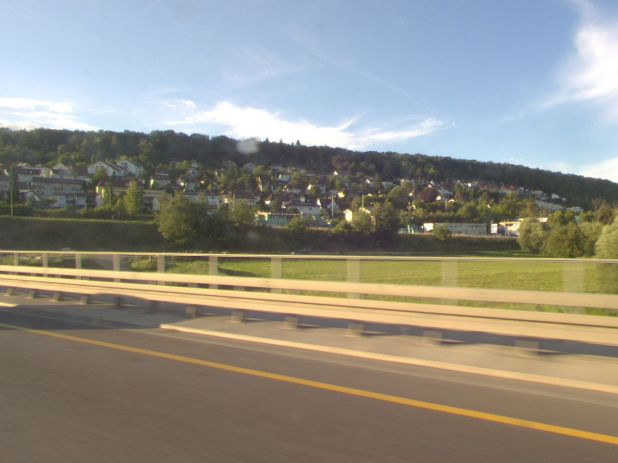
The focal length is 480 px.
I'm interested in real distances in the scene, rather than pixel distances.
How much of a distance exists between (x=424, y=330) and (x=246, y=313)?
398 cm

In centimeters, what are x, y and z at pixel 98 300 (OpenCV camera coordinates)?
(-527, 170, 1294)

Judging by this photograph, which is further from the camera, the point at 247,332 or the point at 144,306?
the point at 144,306

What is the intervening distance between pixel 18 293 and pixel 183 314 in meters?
7.42

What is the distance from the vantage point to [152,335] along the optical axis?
863 cm

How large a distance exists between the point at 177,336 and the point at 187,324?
0.74 m

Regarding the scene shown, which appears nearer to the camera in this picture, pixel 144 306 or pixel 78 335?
pixel 78 335

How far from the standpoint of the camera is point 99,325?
32.2 ft

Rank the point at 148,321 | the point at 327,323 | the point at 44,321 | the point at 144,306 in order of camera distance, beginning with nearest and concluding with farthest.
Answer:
the point at 327,323 → the point at 148,321 → the point at 44,321 → the point at 144,306

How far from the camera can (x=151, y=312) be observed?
1083 centimetres

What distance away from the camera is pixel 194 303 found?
31.8 ft

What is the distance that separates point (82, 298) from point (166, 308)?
3489 millimetres

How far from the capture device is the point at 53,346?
7681 mm

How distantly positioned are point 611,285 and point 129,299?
44.4 metres

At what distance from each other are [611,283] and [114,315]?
44746 mm

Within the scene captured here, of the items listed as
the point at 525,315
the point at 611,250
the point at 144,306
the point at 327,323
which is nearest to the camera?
the point at 525,315

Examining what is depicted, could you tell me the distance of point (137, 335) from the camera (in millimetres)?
8661

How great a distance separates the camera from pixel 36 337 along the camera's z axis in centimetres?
862

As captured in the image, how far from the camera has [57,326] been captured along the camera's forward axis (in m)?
9.72

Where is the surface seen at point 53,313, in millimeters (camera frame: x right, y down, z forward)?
(-5703, 1801, 11634)

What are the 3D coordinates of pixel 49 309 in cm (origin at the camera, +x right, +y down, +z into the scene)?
(-601, 176, 1208)

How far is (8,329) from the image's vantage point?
9.45 metres

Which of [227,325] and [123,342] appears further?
[227,325]
